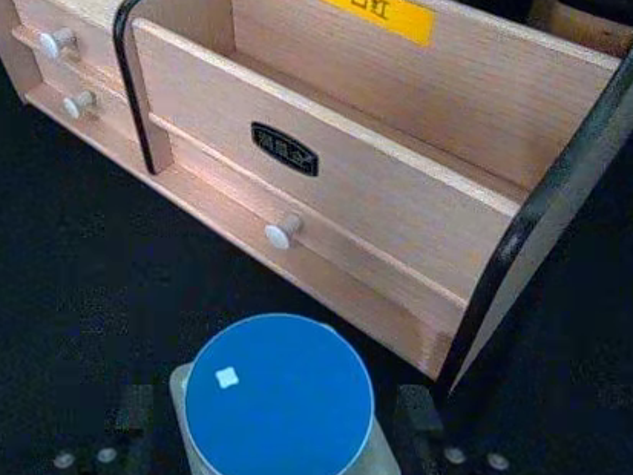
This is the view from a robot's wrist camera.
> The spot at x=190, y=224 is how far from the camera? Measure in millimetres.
I'd say 280mm.
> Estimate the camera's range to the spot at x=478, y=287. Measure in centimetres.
17.2cm, roughly.
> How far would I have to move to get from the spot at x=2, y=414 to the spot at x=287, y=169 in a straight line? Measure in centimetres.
approx 14.3cm
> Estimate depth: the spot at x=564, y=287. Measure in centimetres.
The camera is 26.3cm from the spot at x=564, y=287.
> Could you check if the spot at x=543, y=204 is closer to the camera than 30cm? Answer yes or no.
yes
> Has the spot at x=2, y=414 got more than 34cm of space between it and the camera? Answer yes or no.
no
